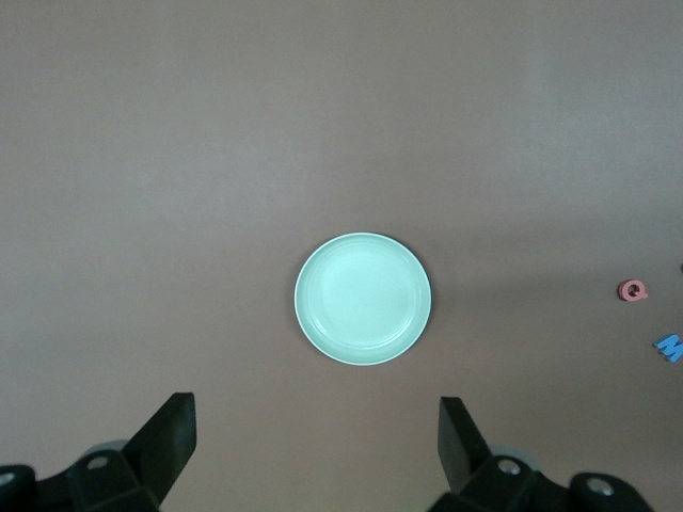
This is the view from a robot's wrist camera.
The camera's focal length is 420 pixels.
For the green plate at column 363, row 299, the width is 20.3 centimeters.
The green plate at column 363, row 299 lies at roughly 62.9 centimeters from the camera.
